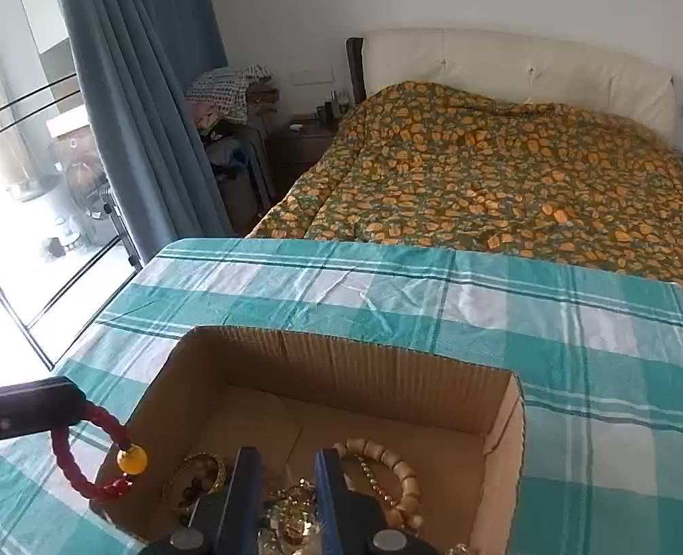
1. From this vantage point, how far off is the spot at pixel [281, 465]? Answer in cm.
About 33.4 cm.
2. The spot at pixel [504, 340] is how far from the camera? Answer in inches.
Close to 17.0 in.
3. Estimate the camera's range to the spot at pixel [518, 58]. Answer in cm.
Somewhere near 167.4 cm.
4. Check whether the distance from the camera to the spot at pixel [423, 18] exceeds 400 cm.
no
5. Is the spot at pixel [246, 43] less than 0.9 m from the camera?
no
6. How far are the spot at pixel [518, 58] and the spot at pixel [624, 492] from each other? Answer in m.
Best guess: 1.971 m.
